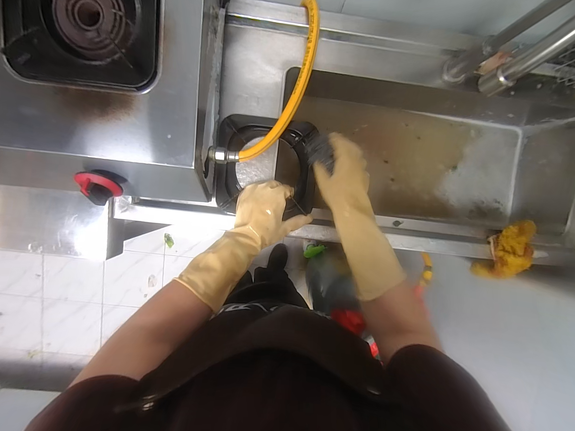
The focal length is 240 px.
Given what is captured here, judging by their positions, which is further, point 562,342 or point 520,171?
point 520,171

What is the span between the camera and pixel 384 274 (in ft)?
1.126

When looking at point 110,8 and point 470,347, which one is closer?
point 110,8

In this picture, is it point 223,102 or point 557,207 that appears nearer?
point 223,102

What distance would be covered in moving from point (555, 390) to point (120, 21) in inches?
33.06

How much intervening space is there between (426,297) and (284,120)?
66.9cm

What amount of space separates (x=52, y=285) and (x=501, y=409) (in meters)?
1.795

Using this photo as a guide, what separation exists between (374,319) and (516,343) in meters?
0.375

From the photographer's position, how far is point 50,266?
1223mm

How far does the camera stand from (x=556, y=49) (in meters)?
0.190

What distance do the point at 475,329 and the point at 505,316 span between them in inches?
3.48

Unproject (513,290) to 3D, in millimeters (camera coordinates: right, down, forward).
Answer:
(465, 154, 499)

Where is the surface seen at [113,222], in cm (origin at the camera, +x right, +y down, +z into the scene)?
(-31.4, 1.2, 43.7)

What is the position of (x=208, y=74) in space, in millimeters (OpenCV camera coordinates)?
(-109, -195, 334)

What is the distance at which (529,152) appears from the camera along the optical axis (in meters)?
0.584

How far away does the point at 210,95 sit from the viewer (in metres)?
0.354

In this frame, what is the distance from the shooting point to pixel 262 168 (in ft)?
1.485

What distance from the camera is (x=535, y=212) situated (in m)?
0.561

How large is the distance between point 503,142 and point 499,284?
13.70 inches

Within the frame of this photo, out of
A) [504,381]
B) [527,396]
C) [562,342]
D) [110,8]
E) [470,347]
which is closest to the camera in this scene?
[110,8]

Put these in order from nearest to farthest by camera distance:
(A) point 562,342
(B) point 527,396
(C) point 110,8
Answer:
(C) point 110,8 < (A) point 562,342 < (B) point 527,396

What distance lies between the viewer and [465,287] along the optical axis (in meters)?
0.619

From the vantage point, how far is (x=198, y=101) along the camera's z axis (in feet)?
1.049
